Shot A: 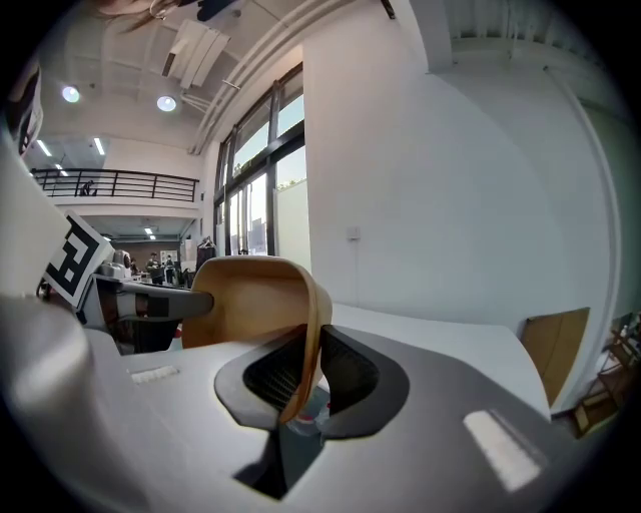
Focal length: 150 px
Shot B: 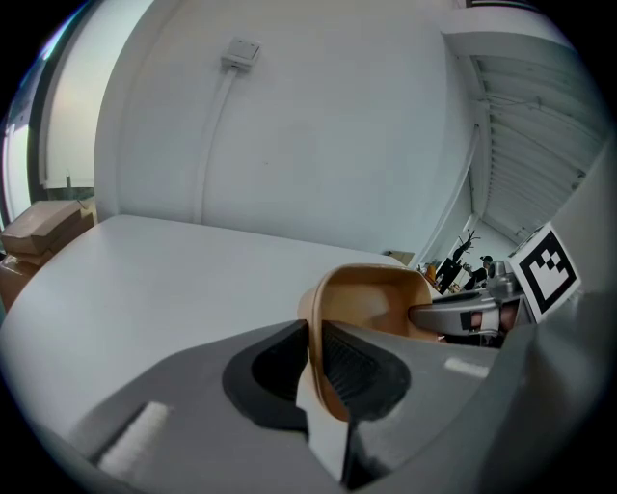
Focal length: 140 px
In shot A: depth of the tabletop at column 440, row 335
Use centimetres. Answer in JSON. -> {"value_cm": 49.6}
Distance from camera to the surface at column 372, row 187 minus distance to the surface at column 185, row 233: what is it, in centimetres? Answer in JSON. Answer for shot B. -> {"value_cm": 30.0}
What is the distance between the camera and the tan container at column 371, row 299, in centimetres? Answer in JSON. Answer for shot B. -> {"value_cm": 15.8}
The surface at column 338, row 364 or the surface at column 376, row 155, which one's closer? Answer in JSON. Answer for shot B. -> {"value": "surface at column 338, row 364"}
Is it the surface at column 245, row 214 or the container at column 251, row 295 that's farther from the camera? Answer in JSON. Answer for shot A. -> {"value": "surface at column 245, row 214"}
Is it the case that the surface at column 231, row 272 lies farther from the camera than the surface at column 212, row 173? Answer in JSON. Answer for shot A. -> {"value": false}
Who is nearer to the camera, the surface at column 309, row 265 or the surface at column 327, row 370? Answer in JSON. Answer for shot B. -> {"value": "surface at column 327, row 370"}
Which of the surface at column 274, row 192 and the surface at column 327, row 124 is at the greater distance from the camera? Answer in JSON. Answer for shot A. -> {"value": "surface at column 274, row 192"}
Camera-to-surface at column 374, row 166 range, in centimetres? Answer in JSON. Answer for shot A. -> {"value_cm": 86.4}
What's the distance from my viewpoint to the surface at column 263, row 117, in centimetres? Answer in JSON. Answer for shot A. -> {"value_cm": 215.1}
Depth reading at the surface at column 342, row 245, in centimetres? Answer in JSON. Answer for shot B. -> {"value_cm": 70.9}
